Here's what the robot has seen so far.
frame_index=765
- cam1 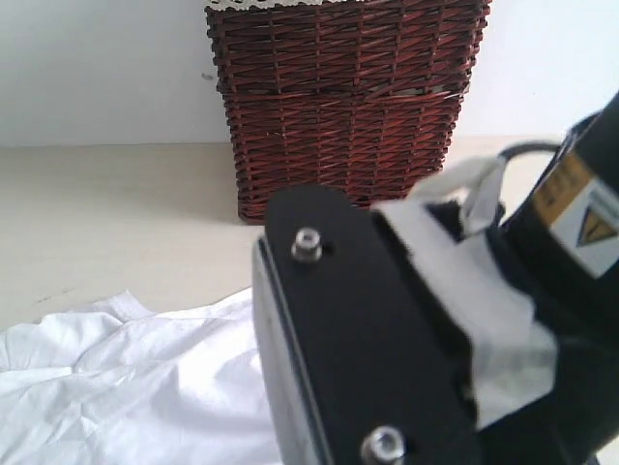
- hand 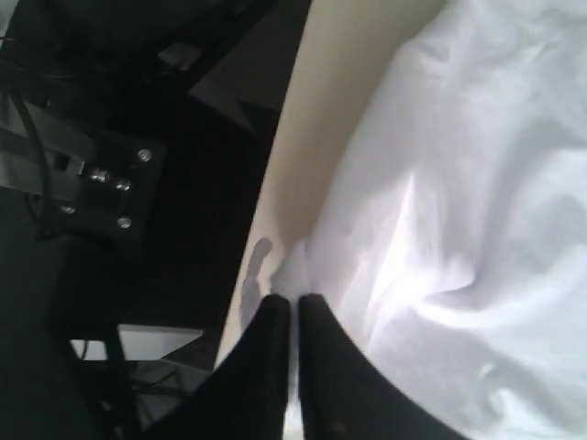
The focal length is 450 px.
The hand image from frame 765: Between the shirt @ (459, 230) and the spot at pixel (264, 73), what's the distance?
Estimated: 20.1 cm.
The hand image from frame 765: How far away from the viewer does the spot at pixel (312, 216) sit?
Somewhere near 35.0 cm.
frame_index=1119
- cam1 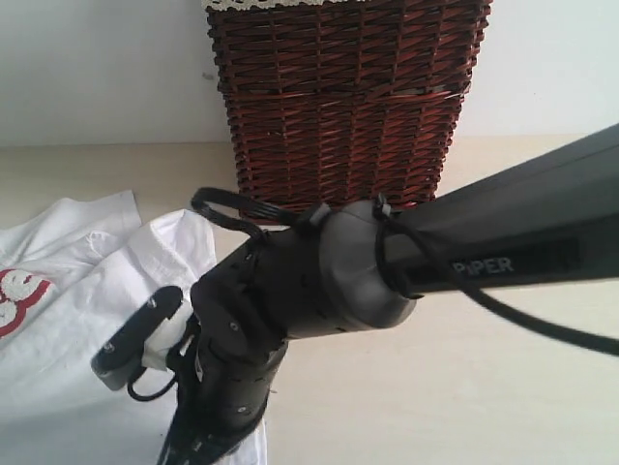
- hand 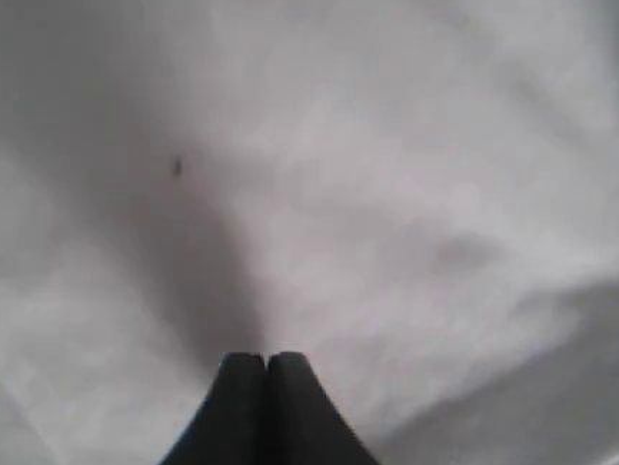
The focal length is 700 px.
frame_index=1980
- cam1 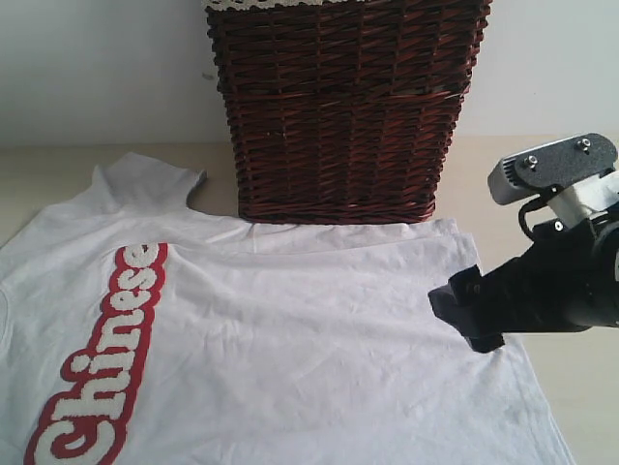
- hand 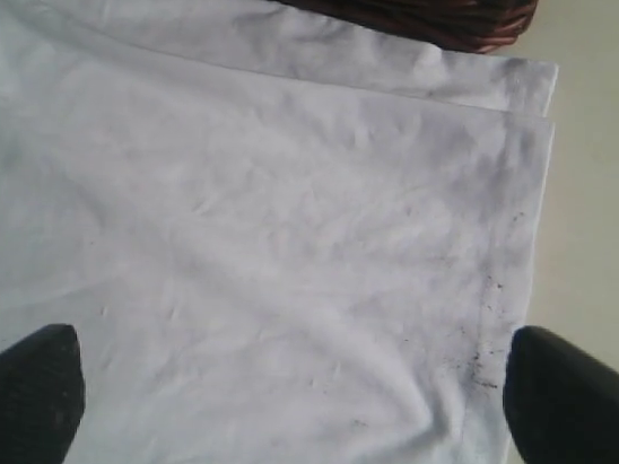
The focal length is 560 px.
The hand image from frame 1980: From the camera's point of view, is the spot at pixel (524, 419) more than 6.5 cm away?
Yes
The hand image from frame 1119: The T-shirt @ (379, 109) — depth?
Roughly 12.8 cm from the viewpoint.
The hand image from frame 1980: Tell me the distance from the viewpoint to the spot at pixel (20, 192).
It's about 29.8 cm away.
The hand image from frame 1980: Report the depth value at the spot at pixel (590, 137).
Maybe 30.1 cm.
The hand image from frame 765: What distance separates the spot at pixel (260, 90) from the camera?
The depth is 38.3 cm.
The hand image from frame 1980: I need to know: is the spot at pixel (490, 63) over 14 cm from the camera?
Yes
